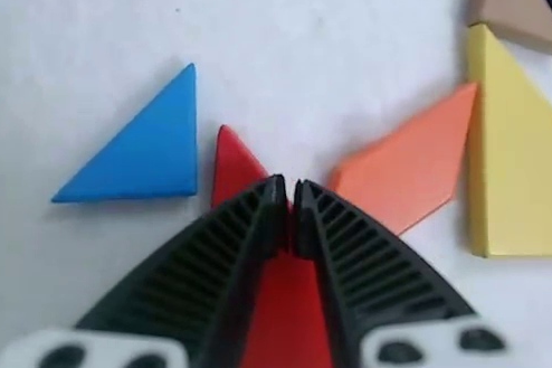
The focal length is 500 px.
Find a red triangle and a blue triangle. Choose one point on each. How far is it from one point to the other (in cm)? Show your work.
Red triangle: at (288, 339), depth ≈ 12.8 cm
Blue triangle: at (149, 160), depth ≈ 12.5 cm
Difference across the image ≈ 5.7 cm
Depth difference = 12.8 − 12.5 = 0.3 cm
Distance = √(difference across the image² + depth difference²) = √(5.7² + 0.3²) = 5.7 cm
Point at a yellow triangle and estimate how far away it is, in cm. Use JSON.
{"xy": [544, 198], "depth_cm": 14.6}
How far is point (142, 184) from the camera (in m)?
0.12
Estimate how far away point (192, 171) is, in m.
0.13
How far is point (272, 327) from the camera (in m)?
0.13
